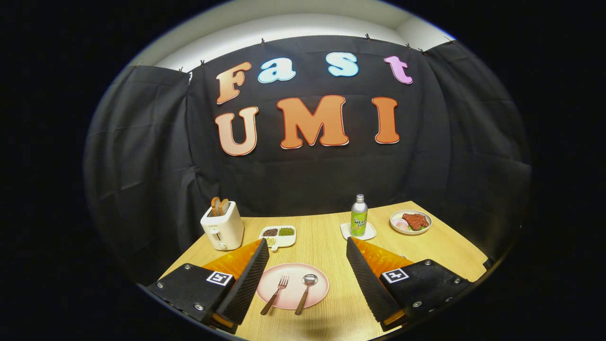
**Question:** Which lies at the greater depth: the white coaster located at (369, 234) or the point at (401, 121)? Use a full sentence.
**Answer:** Depth comparison of the white coaster located at (369, 234) and the point at (401, 121): the farther is the point at (401, 121).

**Question:** Give me the depth of the green soda bottle located at (359, 216). (Unit: mm) Roughly is fine. Use a full sentence.
**Answer:** The range from the camera to the green soda bottle located at (359, 216) is 511 mm.

**Question:** I want to know how far the light wooden table located at (326, 237) is from the camera. (Unit: mm) Roughly is fine. Use a full sentence.
**Answer:** The distance from the camera to the light wooden table located at (326, 237) is 581 mm.

**Question:** I'd like the distance from the camera to the point at (390, 96). (Unit: mm) Roughly is fine. Use a full sentence.
**Answer:** From where the picture was taken, the point at (390, 96) is about 695 mm away.

